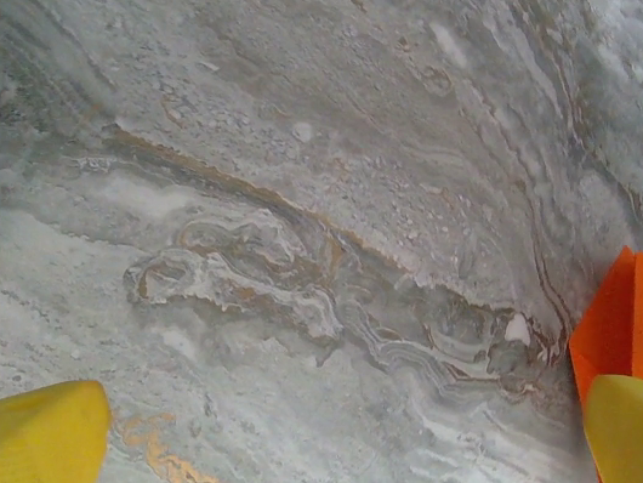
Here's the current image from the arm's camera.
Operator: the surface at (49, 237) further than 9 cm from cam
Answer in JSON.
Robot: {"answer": true}
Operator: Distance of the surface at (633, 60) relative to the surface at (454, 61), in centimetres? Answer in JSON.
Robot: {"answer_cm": 18.2}
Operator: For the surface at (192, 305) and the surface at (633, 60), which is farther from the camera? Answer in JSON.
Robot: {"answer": "surface at (633, 60)"}
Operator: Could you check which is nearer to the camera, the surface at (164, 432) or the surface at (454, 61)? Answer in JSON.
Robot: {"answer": "surface at (164, 432)"}
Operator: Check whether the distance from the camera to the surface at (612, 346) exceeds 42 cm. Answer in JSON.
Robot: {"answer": false}
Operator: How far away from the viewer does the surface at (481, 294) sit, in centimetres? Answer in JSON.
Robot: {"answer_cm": 28.2}
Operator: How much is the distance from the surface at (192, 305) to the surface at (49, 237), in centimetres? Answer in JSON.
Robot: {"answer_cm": 6.3}
